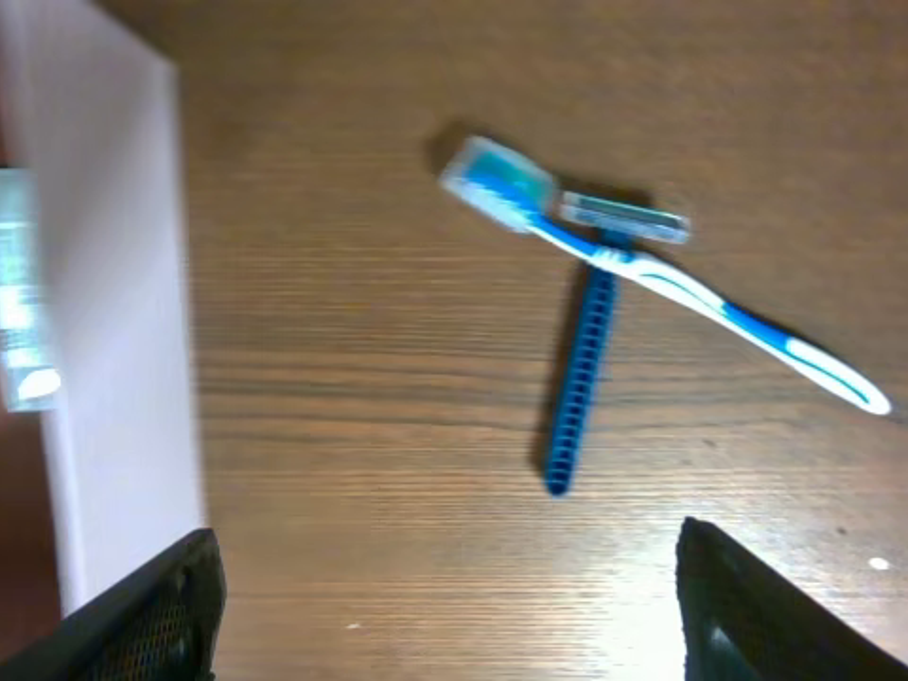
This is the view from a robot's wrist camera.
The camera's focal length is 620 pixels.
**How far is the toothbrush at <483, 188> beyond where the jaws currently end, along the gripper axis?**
0.155 m ahead.

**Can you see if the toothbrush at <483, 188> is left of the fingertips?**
No.

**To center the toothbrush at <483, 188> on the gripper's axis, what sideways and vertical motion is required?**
It's 0.020 m right and 0.028 m up in the gripper's frame.

